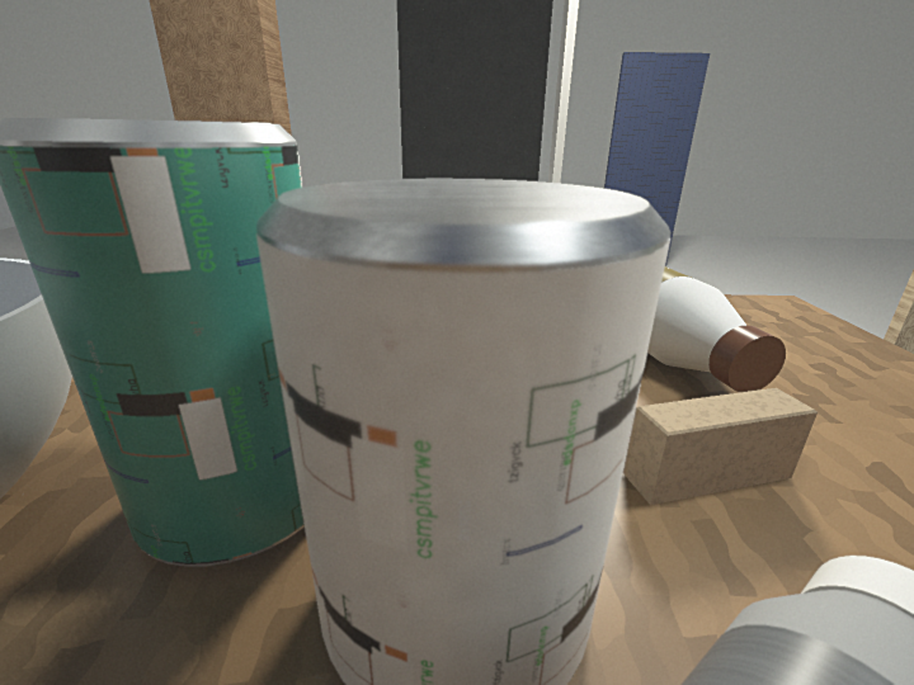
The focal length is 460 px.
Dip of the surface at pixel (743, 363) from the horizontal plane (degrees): 90
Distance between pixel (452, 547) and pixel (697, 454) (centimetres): 11.9
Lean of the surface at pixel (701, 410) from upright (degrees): 90
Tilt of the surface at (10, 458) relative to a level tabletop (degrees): 59
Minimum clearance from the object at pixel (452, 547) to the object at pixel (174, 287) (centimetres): 1.6
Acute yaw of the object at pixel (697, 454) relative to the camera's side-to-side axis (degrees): 14
